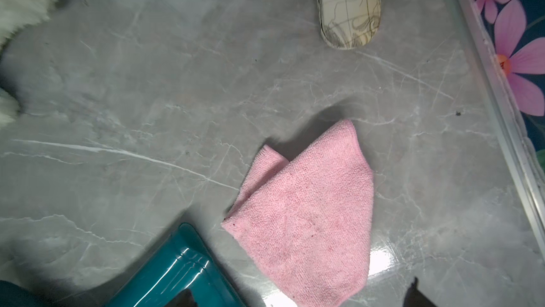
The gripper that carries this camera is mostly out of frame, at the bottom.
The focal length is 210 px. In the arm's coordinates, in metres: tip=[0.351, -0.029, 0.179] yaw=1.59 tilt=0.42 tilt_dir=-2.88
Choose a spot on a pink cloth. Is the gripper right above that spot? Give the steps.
Pink cloth: pixel (298, 219)
Going straight down, the gripper lands at: (306, 222)
Gap right in the picture ≈ -0.007 m
Gap up in the picture ≈ 0.002 m
Picture right, in the arm's axes = (cos(yaw), sin(yaw)) = (cos(1.59), sin(1.59)) = (-0.019, 1.000)
Picture up, in the arm's axes = (-sin(yaw), cos(yaw)) = (-1.000, -0.019)
Move = gap right · picture right + gap up · picture up = -0.007 · (-0.019, 1.000) + 0.002 · (-1.000, -0.019) = (-0.002, -0.007) m
Target = tip + move = (0.351, -0.029) + (-0.002, -0.007) = (0.349, -0.036) m
Distance to move = √((-0.002)² + (-0.007)²) = 0.007 m
Lined up (within 0.02 m)? 0.007 < 0.02, so yes
